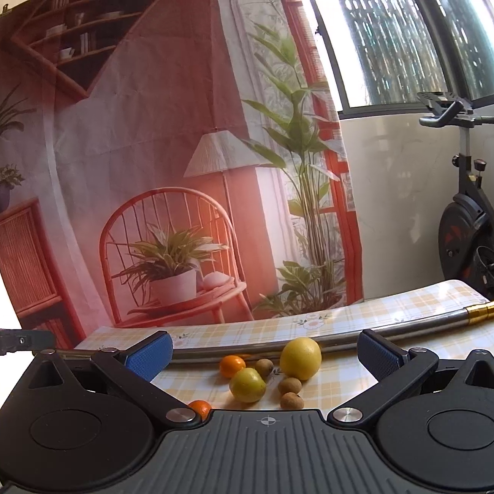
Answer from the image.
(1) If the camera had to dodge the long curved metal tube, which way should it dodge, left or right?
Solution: Left
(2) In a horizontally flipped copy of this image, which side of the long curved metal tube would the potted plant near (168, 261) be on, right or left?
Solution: Right
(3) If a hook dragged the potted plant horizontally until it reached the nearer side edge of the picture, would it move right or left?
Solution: Left
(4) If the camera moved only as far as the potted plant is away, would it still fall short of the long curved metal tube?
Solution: No
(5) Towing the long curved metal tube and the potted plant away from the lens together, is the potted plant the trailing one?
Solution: No
